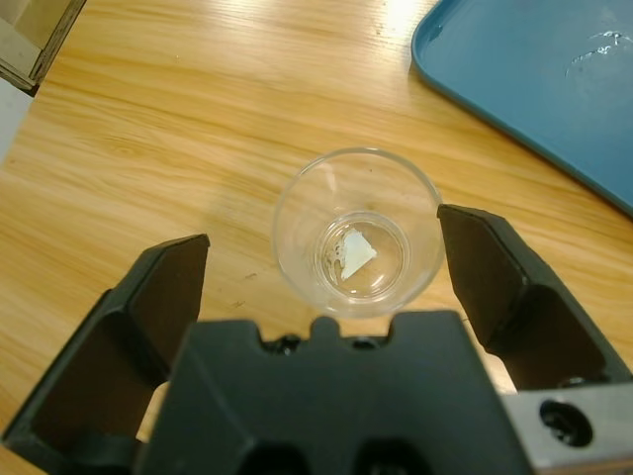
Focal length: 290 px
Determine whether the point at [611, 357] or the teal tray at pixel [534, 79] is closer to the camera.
The point at [611, 357].
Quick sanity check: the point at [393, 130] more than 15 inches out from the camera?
No.
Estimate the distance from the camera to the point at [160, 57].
10.2 inches.
